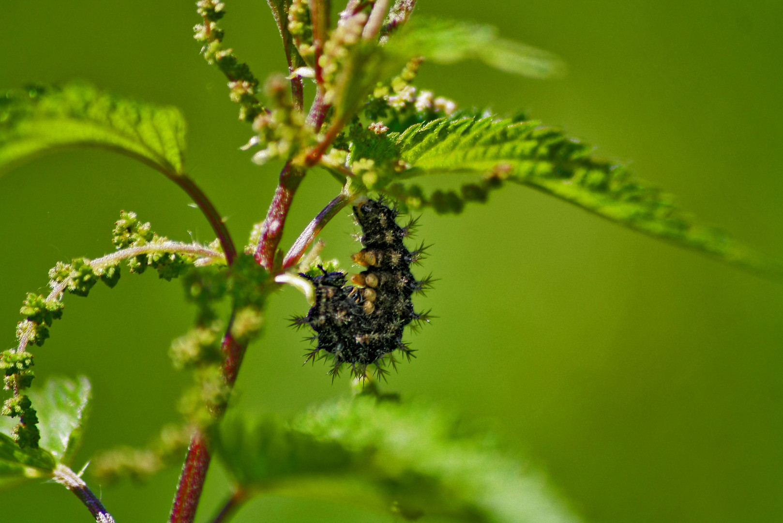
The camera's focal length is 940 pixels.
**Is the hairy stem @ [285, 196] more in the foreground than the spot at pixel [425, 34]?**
No

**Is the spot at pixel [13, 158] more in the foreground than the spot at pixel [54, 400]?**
Yes

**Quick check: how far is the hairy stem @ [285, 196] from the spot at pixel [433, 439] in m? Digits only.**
0.035

